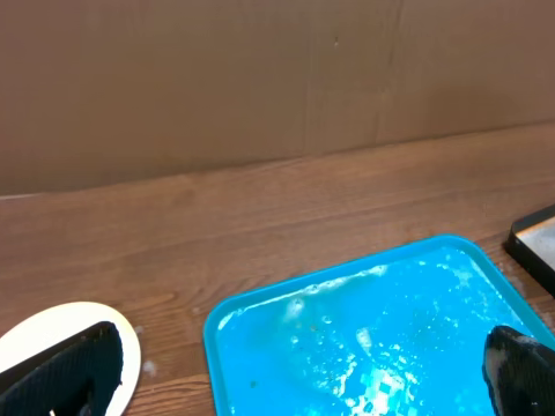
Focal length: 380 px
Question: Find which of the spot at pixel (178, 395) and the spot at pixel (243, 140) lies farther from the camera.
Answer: the spot at pixel (243, 140)

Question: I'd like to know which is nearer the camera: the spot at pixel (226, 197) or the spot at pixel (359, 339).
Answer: the spot at pixel (359, 339)

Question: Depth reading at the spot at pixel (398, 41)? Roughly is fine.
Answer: 585 millimetres

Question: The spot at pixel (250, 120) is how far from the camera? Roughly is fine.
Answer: 654 millimetres

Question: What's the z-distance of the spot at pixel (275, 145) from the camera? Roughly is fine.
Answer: 701 millimetres

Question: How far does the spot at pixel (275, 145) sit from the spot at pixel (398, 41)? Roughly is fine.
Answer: 272 millimetres

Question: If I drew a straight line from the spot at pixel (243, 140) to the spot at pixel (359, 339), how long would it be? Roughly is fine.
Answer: 395 millimetres

